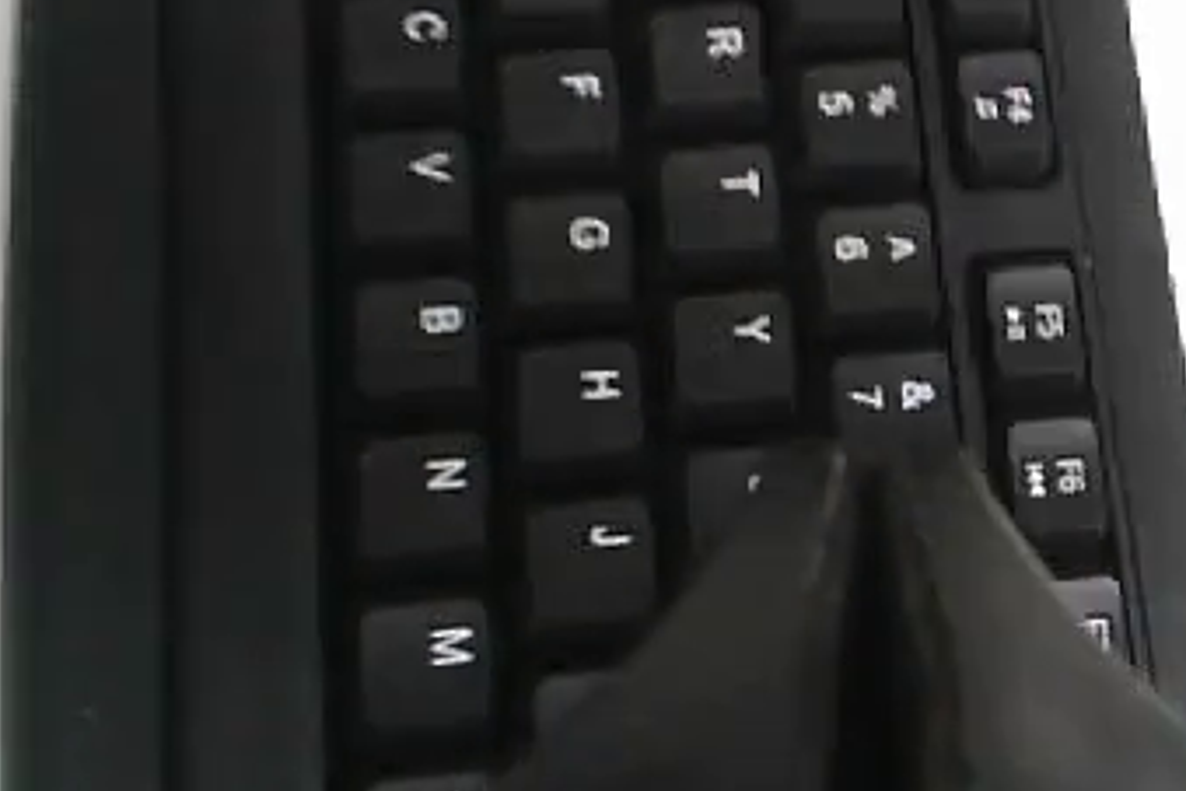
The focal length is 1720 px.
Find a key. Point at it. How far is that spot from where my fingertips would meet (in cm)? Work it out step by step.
Where the fingertips would meet: pixel (866, 659), depth ≈ 12.0 cm
Key: pixel (593, 561), depth ≈ 20.4 cm
Forward = object depth - fingertip depth = 20.4 - 12.0 = 8.4 cm
Right of the fingertips ≈ -3.1 cm
Down from the fingertips ≈ 1.2 cm
Distance = √(forward² + right² + down²) = √(8.4² + (-3.1)² + 1.2²) = 9.0 cm
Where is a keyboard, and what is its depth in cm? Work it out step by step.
Location: (579, 68)
Edges: (13, 261), (1160, 224)
Span in the image = √((1160 - 13)² + (261 - 224)²) = 1148 px
Real span ≈ 14.5 cm
Depth = focal length · real span / span in the image = 1720 · 14.5 / 1148 = 21.7 cm
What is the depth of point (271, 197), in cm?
21.4
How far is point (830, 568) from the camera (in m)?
0.10
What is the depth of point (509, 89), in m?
0.22
